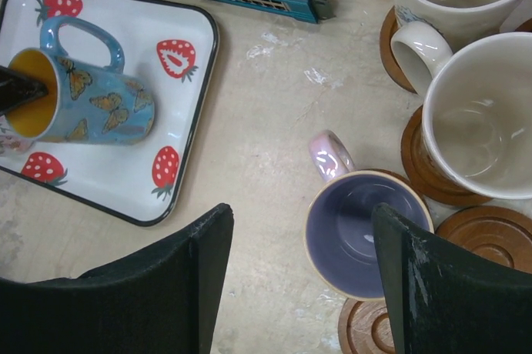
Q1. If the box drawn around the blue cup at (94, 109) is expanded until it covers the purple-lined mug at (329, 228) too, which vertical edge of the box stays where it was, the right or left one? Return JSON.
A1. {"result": "left"}

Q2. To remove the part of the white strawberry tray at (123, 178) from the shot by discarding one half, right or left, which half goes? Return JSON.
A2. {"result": "left"}

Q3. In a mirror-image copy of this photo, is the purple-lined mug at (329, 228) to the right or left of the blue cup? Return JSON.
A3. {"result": "left"}

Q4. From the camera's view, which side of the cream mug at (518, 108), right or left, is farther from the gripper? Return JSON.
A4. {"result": "right"}

